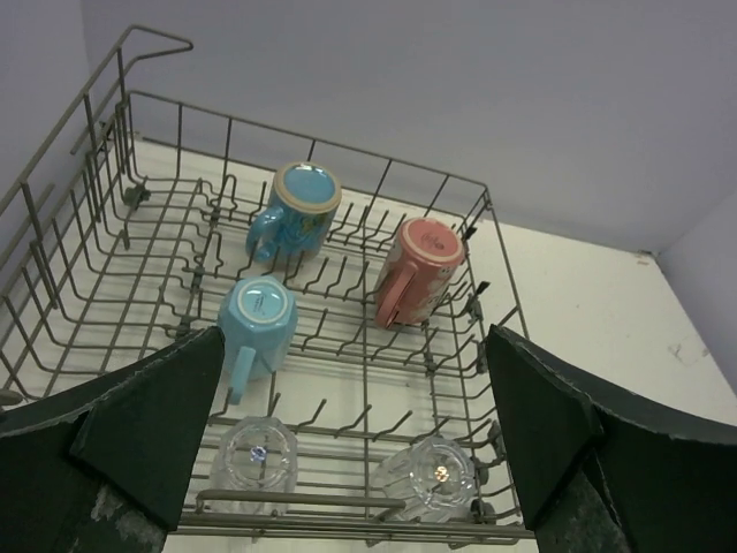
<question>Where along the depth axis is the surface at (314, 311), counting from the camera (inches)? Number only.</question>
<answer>24.4</answer>
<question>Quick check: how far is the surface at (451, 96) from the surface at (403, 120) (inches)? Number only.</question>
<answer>3.4</answer>
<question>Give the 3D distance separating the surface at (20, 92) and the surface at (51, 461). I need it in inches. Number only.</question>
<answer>22.9</answer>
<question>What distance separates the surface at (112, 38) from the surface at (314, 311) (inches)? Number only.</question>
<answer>18.7</answer>
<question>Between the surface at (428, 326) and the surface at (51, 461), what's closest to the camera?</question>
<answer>surface at (51, 461)</answer>
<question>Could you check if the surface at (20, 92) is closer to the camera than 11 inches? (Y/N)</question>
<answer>N</answer>
